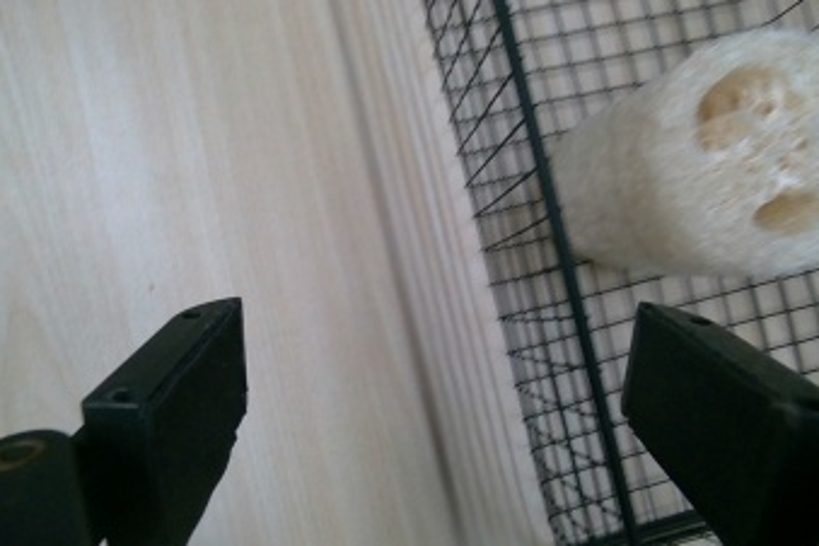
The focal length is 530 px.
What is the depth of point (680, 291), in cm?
21.1
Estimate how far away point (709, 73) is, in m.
0.131
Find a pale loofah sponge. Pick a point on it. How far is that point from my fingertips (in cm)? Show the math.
Where the fingertips would meet: pixel (424, 330), depth ≈ 11.2 cm
Pale loofah sponge: pixel (728, 175), depth ≈ 13.2 cm
Ahead = object depth − fingertip depth = 13.2 − 11.2 = 2.0 cm
Right of the fingertips ≈ 7.9 cm
Down from the fingertips ≈ -3.8 cm
Total distance = √(ahead² + right² + down²) = √(2.0² + 7.9² + (-3.8)²) = 9.0 cm
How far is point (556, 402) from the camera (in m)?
0.203
